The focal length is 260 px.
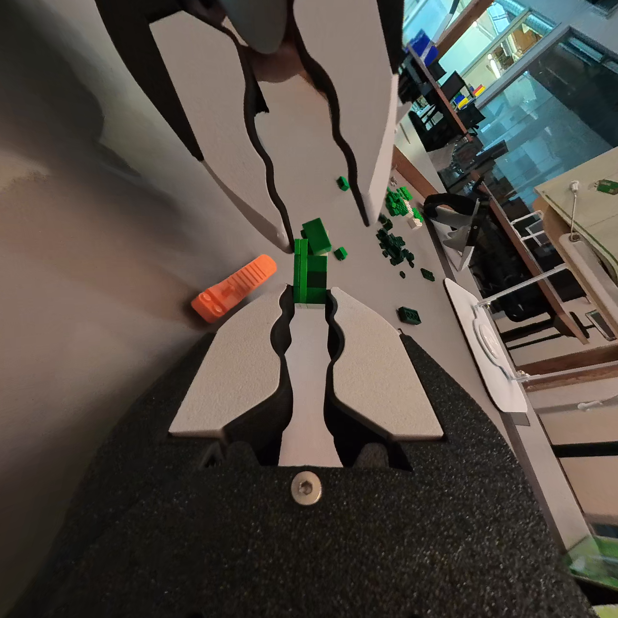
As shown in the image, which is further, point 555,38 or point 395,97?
point 555,38

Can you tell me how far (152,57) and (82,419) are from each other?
131 mm

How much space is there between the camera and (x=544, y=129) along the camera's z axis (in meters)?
3.80

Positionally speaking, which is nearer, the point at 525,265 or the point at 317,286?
the point at 317,286

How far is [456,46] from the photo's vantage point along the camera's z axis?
4.54 m

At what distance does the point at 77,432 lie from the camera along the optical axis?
0.09 meters

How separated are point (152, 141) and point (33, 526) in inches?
7.79

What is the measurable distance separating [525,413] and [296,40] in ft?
1.86

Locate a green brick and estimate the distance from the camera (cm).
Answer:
(316, 235), 12.8 cm

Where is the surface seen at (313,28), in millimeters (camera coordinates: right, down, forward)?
(1, -94, 87)

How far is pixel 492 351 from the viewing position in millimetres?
427

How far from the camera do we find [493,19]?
14.996ft

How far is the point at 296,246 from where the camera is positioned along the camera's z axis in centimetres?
12.7

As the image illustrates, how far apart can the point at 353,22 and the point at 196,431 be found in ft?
0.44

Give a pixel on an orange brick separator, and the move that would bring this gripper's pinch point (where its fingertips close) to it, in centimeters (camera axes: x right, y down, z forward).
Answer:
(234, 287), offset (-4.4, -0.3, 0.8)

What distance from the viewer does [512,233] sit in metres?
1.56

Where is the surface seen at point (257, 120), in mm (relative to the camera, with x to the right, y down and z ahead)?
(-54, -197, 271)

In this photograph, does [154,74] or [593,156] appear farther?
[593,156]

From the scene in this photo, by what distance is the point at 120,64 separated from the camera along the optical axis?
0.590 ft

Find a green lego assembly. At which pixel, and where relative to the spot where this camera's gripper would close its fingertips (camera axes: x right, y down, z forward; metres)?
(309, 277), offset (0.000, -0.006, -0.018)
